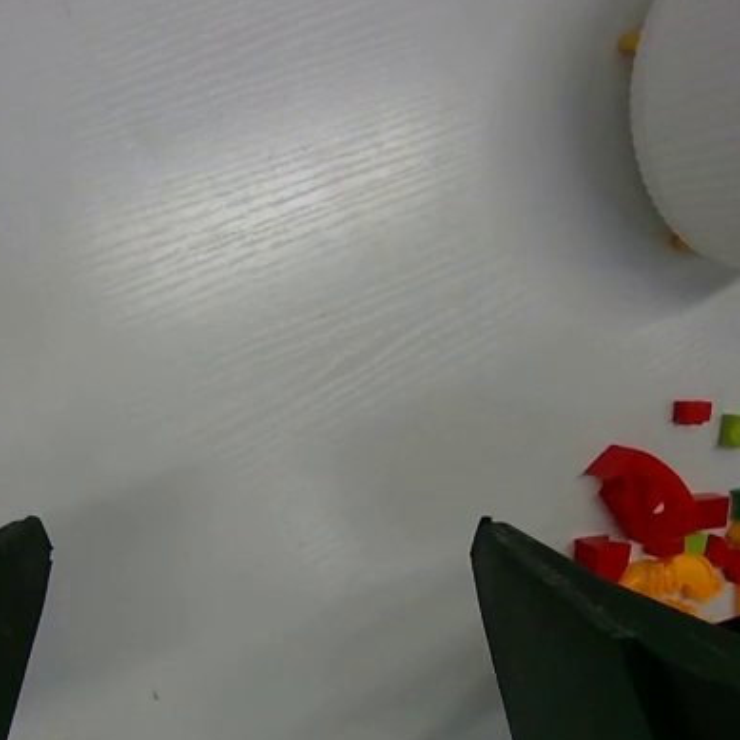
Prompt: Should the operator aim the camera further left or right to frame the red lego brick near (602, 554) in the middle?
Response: Right

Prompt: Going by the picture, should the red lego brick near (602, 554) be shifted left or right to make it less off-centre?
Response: Left

